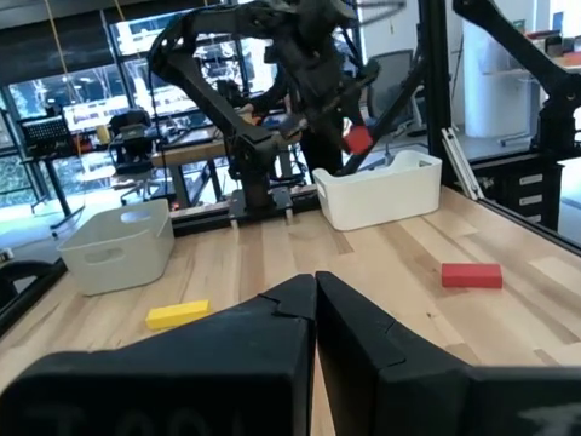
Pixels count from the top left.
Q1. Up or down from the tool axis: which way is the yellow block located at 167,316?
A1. In gripper coordinates, the vertical direction toward the yellow block located at 167,316 is down.

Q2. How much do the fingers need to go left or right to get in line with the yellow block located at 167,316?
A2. 14 cm left to line up with the yellow block located at 167,316.

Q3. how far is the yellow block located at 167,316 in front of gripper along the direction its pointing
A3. Close to 30 cm.

